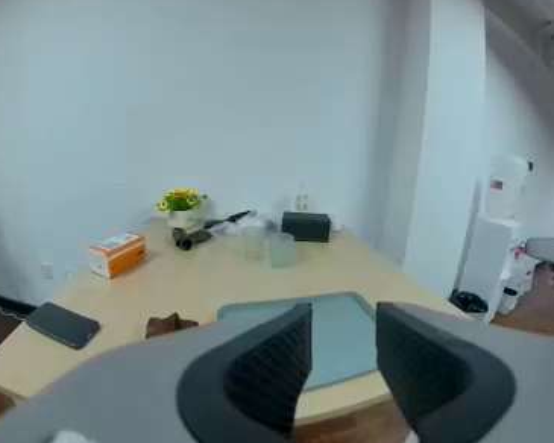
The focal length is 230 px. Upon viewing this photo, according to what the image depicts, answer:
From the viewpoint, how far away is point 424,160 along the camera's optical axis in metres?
1.023

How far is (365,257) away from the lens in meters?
0.767

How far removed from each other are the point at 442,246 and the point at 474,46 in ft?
4.436

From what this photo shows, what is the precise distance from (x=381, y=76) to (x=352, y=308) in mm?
1294

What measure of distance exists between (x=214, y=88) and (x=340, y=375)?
3.963 ft

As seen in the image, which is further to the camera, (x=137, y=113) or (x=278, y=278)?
(x=137, y=113)

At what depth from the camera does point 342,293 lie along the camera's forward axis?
0.553 meters

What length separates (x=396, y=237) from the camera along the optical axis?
4.061 feet

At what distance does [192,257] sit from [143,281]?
0.174 m

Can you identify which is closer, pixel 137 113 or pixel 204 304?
pixel 204 304

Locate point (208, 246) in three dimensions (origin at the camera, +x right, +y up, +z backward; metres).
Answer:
(-0.228, -0.084, -0.787)

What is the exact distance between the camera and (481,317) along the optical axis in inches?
48.33

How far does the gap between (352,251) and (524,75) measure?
7.649 feet

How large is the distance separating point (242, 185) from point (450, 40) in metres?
1.468

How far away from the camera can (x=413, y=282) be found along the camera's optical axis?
1.926ft

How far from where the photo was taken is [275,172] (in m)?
1.209

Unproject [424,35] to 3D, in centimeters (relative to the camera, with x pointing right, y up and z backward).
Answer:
(77.6, 107.5, -86.7)

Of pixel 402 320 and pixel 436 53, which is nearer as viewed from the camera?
pixel 402 320

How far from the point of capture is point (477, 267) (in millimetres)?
1241

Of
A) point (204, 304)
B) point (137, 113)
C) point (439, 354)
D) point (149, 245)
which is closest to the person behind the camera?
point (439, 354)

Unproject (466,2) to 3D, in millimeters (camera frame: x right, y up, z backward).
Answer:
(1093, 1406, -718)

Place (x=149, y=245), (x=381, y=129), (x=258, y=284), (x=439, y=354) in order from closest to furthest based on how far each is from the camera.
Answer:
(x=439, y=354) → (x=258, y=284) → (x=149, y=245) → (x=381, y=129)

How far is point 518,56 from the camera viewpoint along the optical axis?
94.2 cm
